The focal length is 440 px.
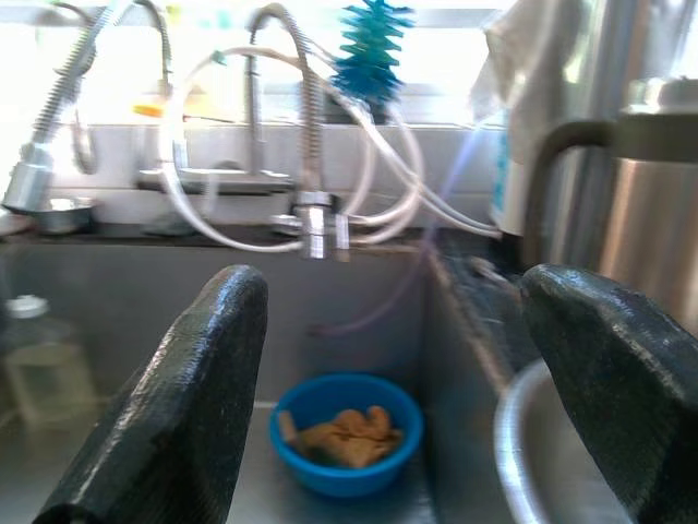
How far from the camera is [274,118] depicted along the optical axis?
1.668ft

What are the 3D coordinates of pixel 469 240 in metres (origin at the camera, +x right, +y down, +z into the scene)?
(0.135, -0.015, 0.486)

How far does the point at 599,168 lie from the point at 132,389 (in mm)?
299

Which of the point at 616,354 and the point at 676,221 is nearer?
the point at 616,354

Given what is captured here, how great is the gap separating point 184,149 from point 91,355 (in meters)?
0.287

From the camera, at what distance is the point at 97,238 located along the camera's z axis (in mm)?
522

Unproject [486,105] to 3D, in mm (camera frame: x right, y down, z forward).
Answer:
(154, -163, 482)

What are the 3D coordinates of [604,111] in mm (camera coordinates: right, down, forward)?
(171, -94, 290)

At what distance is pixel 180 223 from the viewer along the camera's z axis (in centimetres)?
51.4

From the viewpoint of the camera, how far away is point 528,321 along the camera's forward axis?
9.8 centimetres

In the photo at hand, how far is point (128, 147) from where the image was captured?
21.33 inches

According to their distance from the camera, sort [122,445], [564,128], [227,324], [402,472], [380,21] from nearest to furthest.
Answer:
1. [122,445]
2. [227,324]
3. [564,128]
4. [380,21]
5. [402,472]

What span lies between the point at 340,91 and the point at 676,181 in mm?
230

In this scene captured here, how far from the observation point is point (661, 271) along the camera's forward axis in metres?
0.239

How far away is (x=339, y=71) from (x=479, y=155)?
0.220 metres

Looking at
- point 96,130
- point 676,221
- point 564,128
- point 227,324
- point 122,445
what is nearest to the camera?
point 122,445

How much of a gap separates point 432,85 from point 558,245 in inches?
11.75

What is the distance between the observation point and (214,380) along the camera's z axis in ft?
0.211

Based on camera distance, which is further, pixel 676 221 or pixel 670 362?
pixel 676 221

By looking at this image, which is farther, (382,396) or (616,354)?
(382,396)

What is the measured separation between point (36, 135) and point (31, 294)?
0.316m

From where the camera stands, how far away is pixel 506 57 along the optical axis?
16.07 inches

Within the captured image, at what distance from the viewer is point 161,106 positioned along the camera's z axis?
57.3 cm
